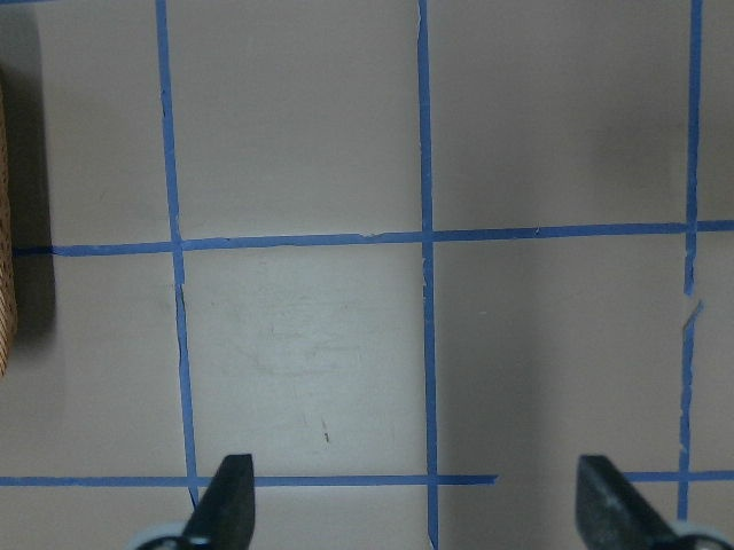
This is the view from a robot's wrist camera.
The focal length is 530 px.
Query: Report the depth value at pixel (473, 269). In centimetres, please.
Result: Estimated at 49.7 cm.
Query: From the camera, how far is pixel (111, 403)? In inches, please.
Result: Somewhere near 20.8 in.
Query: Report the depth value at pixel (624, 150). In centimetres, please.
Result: Estimated at 47.9 cm.
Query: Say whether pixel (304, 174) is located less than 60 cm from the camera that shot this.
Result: yes
